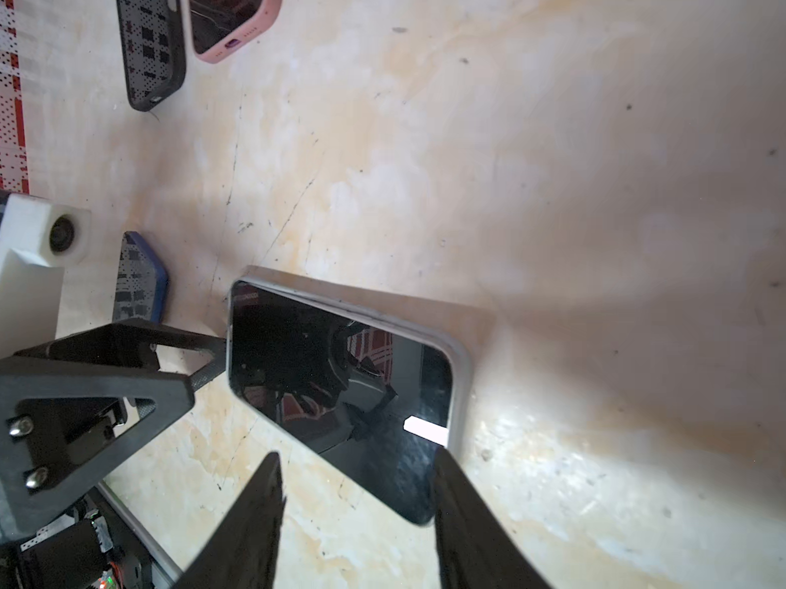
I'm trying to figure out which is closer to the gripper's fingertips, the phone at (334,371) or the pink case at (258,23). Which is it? phone
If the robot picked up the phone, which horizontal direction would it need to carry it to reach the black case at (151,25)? left
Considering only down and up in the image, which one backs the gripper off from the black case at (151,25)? down
